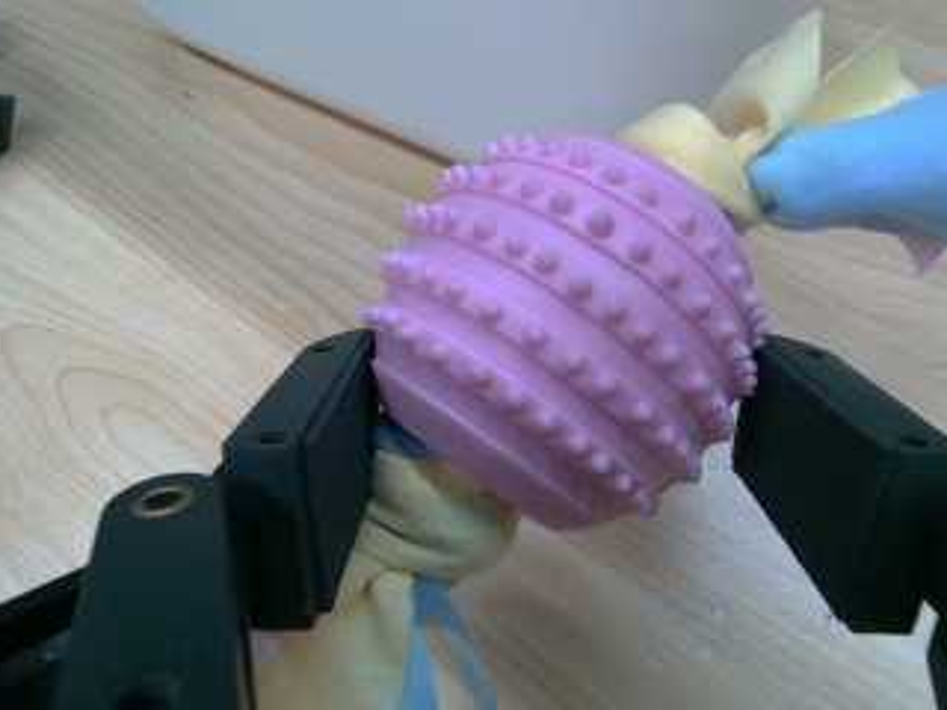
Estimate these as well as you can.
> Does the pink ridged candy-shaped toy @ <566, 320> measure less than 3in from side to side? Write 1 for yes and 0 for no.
1
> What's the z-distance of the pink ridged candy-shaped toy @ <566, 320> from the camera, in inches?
3.0
